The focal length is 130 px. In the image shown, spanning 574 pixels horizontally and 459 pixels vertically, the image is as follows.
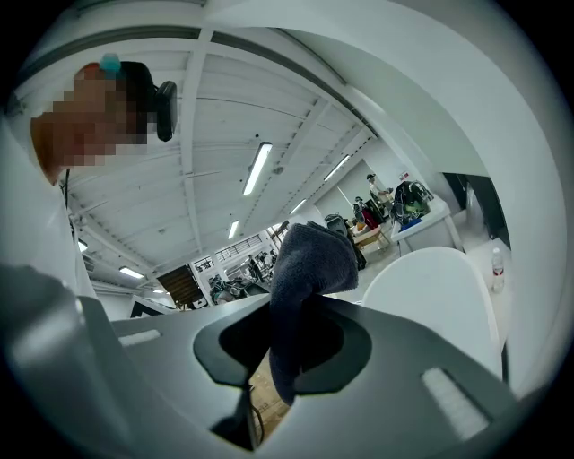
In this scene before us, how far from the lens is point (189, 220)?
272.6 cm

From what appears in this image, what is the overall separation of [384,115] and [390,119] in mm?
96

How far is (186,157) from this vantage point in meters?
1.340

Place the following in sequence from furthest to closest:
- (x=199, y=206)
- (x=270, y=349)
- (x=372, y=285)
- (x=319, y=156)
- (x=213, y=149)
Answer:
(x=319, y=156) > (x=199, y=206) > (x=213, y=149) > (x=372, y=285) > (x=270, y=349)

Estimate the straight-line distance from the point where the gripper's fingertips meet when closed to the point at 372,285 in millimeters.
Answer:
1011

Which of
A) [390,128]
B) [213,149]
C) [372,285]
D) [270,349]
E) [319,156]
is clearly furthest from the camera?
[319,156]

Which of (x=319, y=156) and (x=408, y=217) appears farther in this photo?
(x=319, y=156)

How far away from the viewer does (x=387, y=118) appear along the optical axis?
1.126 meters

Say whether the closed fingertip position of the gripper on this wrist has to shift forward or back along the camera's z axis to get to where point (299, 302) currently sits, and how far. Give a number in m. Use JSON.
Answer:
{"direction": "back", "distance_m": 0.026}

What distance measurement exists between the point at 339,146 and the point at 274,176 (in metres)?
2.071

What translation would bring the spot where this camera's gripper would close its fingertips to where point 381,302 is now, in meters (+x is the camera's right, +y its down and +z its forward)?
(0.644, 0.460, 0.627)

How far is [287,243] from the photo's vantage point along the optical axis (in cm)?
9.7

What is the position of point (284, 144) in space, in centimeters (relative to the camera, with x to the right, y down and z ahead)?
(-3.8, -158.1, 239.7)

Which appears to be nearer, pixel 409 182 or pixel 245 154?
pixel 409 182

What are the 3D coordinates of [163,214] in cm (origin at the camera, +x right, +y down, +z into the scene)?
(-228.9, -21.8, 201.4)

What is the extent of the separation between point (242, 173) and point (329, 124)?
2.128 metres

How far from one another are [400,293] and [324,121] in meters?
3.029

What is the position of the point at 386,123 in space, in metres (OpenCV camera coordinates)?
(1.179, -1.227, 1.161)

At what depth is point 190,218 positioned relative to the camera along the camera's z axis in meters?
2.510

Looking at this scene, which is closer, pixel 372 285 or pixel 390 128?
pixel 372 285

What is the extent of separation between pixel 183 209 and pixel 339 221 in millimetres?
3026

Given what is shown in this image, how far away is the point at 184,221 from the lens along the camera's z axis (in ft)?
8.566

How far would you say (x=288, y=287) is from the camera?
0.271 feet

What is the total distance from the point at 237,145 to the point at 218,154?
317 mm

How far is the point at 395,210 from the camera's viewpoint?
4.010ft

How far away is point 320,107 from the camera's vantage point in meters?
1.762

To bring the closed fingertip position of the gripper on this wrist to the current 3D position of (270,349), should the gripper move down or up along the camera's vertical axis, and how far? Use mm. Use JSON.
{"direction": "down", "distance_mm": 39}
